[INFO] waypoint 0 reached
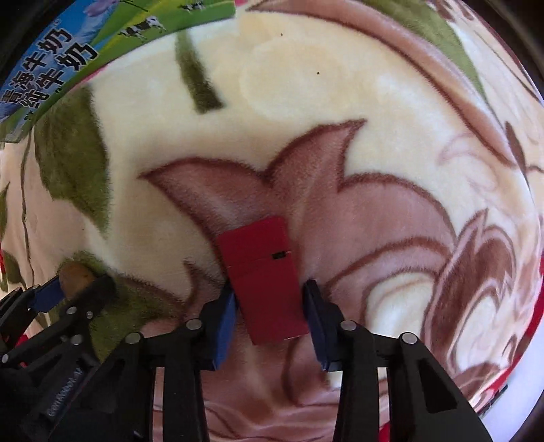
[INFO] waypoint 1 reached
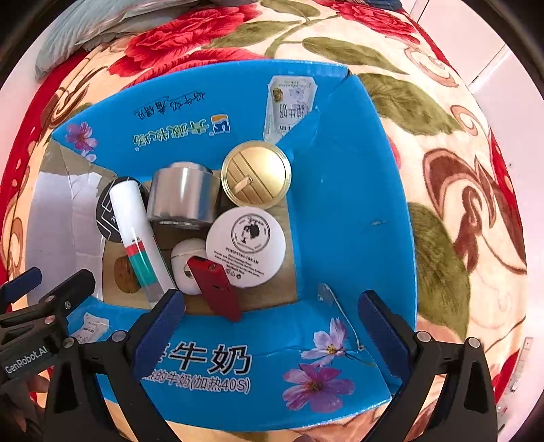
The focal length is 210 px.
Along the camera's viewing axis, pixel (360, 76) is 0.258 m out.
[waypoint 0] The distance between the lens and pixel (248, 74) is 0.088 m.
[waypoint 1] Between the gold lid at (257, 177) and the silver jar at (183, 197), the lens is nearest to the silver jar.
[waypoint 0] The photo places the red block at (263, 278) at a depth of 0.091 m.
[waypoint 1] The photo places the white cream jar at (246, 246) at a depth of 0.167 m.
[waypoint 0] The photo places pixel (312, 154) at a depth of 0.093 m.
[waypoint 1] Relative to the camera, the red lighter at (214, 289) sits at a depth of 0.158 m.
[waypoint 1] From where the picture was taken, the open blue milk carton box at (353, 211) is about 0.142 m away.
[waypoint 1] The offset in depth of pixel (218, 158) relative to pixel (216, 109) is 0.051 m.
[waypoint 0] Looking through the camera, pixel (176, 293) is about 0.104 m away.
